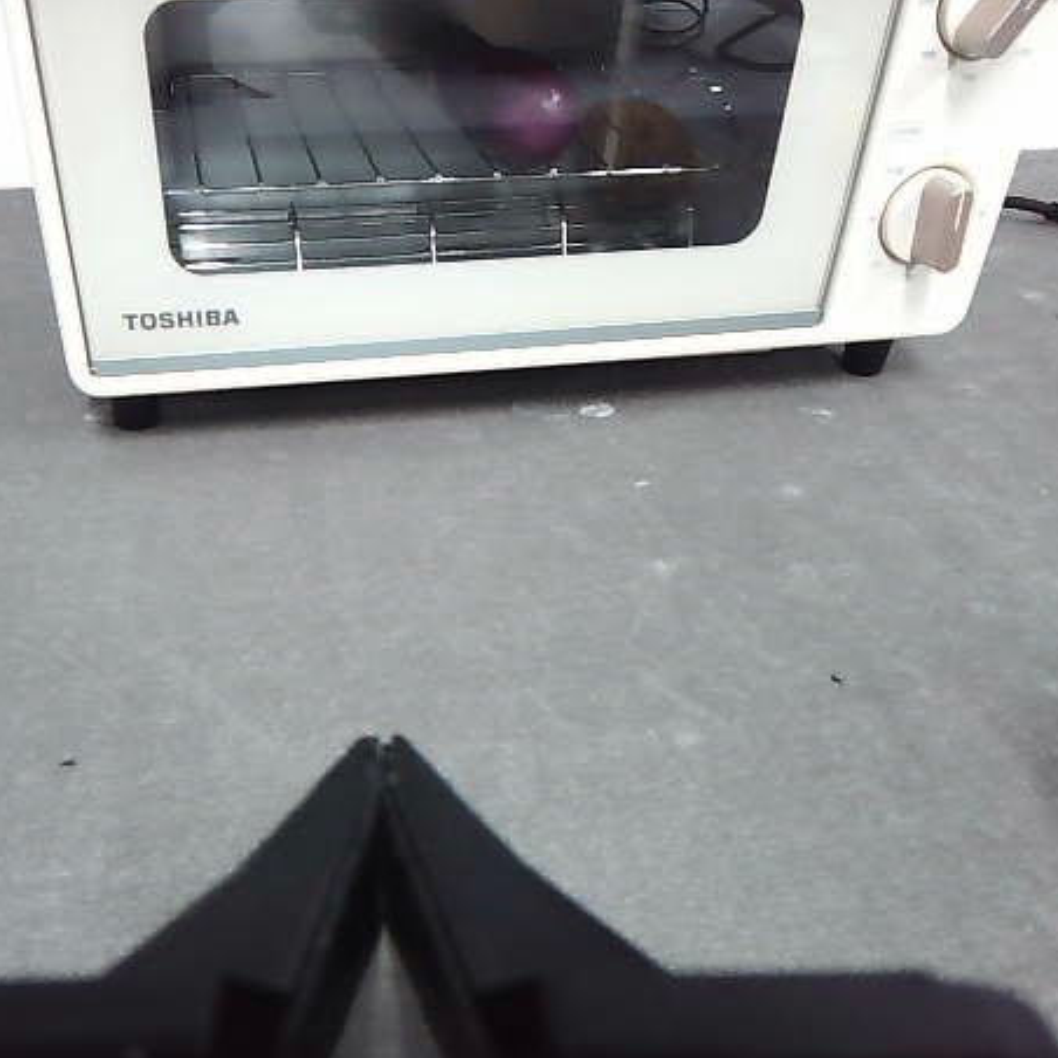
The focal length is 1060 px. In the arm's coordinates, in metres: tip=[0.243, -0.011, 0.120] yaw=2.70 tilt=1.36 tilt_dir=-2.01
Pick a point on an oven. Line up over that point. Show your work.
Oven: at (298, 188)
Where the gripper would land: below the picture
Error right in the picture: about -0.031 m
Error up in the picture: about 0.294 m
Picture right, in the arm's axes = (cos(yaw), sin(yaw)) = (cos(2.70), sin(2.70)) = (-0.904, 0.427)
Picture up, in the arm's axes = (-sin(yaw), cos(yaw)) = (-0.427, -0.904)
Move = error right * picture right + error up * picture up = -0.031 * (-0.904, 0.427) + 0.294 * (-0.427, -0.904) = (-0.098, -0.279) m
Target = tip + move = (0.243, -0.011) + (-0.098, -0.279) = (0.145, -0.290) m
Length of the move = sqrt((-0.098)^2 + (-0.279)^2) = 0.296 m
Lined up already (within 0.02 m)? 0.296 >= 0.02, so no
